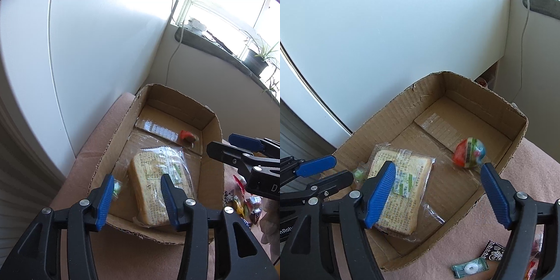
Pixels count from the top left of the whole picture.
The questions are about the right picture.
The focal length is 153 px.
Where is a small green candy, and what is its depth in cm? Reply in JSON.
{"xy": [359, 173], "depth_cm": 21.0}
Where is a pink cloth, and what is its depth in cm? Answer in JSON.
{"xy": [547, 167], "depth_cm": 18.7}
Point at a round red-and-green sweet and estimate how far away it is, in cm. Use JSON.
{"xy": [469, 153], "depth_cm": 19.1}
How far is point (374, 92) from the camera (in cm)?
24.6
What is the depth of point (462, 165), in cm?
19.9
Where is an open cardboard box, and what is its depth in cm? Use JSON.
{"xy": [389, 122], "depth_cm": 22.8}
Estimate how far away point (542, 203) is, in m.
0.066
